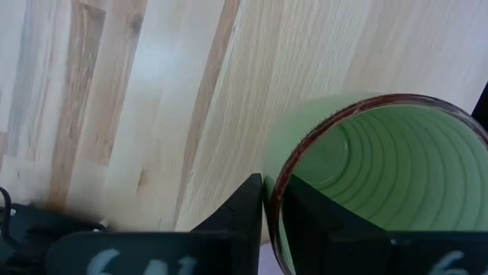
| the green mug at (381, 176) offset from the gripper tips along pointing direction (meters) | 0.03 |
| the green mug at (381, 176) side relative to gripper (left/right) | right |
